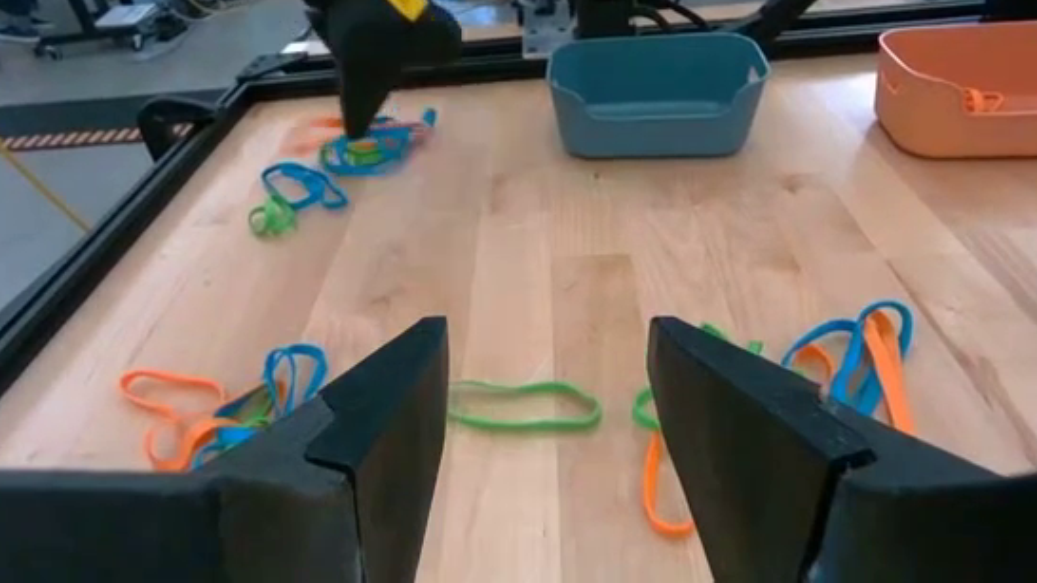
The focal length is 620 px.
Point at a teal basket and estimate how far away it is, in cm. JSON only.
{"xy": [658, 92], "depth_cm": 50.5}
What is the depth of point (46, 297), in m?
0.37
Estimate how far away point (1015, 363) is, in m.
0.28
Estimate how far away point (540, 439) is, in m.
0.27
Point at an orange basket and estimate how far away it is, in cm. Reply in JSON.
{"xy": [988, 95], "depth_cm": 42.7}
